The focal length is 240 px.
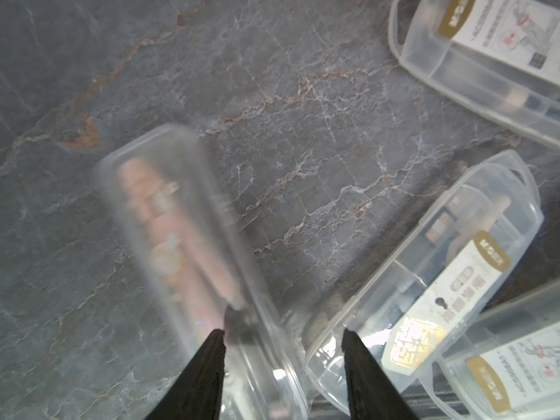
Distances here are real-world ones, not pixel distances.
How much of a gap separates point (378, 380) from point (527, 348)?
92 mm

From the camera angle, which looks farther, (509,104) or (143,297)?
(143,297)

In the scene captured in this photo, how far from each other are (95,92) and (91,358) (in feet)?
0.404

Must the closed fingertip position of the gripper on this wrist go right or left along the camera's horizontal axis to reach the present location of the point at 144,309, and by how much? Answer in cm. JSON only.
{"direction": "left", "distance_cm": 7.0}

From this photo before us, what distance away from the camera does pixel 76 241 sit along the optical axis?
11.7 centimetres

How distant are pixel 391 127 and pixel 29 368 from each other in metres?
0.214

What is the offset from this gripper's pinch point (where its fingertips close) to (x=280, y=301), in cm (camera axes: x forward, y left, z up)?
(2.5, 0.2, 0.6)

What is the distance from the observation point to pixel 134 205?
0.378 ft

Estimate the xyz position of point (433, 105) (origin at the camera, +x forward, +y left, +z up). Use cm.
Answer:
(11.3, -7.5, 4.8)

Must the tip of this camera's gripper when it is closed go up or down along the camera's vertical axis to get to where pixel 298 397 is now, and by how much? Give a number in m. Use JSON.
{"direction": "down", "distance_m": 0.041}

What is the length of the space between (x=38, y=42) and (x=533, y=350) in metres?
0.253

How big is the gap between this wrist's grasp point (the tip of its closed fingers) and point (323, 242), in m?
0.046

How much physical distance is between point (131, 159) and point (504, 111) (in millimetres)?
168

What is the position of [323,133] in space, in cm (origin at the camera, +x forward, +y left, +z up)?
(11.4, -2.1, 3.5)

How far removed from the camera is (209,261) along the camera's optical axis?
0.118 m

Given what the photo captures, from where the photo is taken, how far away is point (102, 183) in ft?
0.375

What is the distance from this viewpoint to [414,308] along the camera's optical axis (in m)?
0.104

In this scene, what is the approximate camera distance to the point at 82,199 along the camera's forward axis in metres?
0.115

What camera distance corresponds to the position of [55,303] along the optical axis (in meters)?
0.119

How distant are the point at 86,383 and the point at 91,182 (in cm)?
9.6

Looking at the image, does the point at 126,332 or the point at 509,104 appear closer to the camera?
the point at 509,104

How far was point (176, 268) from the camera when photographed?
0.388 feet

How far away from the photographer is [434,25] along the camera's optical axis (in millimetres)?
94

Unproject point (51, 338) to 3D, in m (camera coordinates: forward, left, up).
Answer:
(0.121, 0.115, -0.061)
